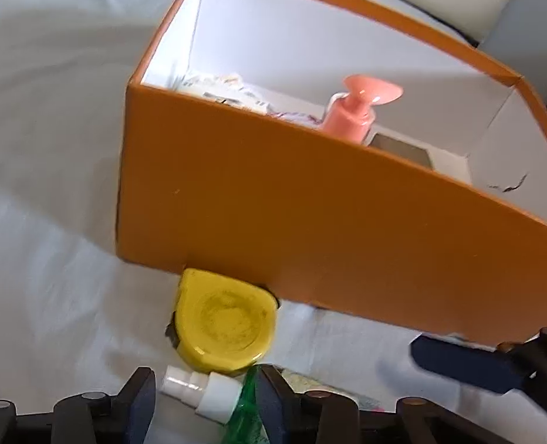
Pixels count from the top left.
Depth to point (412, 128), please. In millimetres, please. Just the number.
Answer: 409
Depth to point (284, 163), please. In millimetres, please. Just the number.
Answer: 175
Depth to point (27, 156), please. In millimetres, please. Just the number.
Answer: 260
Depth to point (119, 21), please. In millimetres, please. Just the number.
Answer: 412
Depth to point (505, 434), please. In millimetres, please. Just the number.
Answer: 254
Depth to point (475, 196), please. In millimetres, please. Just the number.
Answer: 178
